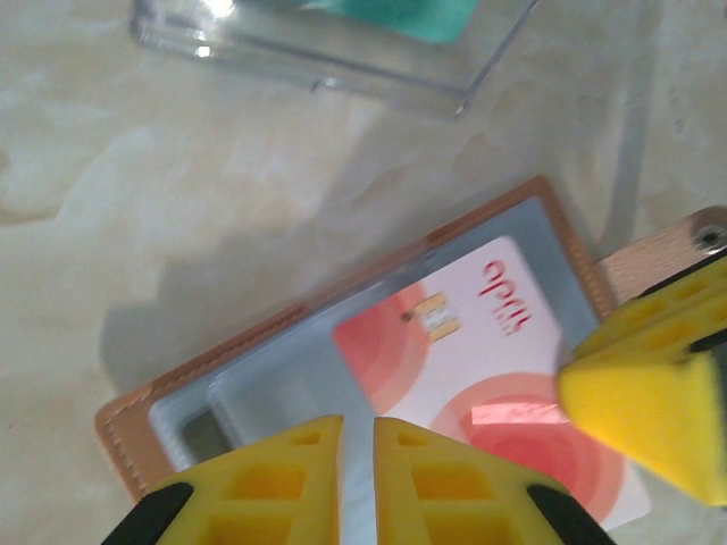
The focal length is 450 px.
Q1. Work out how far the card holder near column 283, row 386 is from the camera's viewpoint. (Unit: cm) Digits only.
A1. 11.3

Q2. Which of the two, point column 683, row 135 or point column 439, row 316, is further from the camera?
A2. point column 683, row 135

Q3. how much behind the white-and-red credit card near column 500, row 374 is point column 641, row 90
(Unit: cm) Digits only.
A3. 7.6

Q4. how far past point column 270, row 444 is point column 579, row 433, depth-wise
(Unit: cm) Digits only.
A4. 4.4

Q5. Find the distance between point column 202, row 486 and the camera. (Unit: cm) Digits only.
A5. 6.3

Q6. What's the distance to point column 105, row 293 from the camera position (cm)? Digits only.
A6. 11.1

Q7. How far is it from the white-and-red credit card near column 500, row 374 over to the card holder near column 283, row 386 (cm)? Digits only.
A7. 5.7

